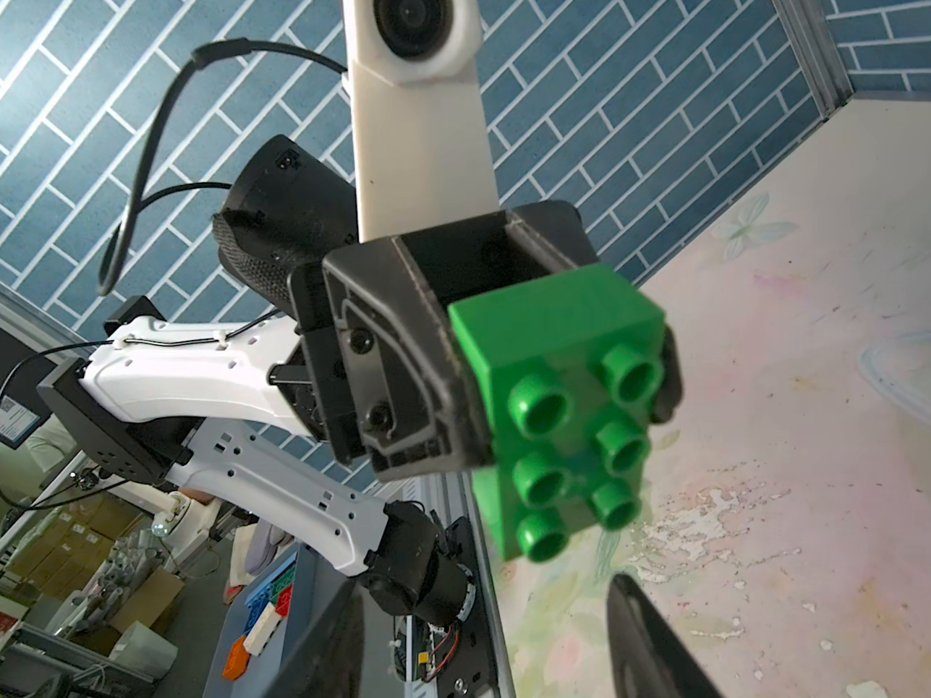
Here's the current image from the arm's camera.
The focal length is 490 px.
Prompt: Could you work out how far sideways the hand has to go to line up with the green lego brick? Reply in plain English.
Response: About 1.2 centimeters right, I think.

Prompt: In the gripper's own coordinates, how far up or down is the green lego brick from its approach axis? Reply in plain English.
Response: Shift 5.3 centimeters up to line up.

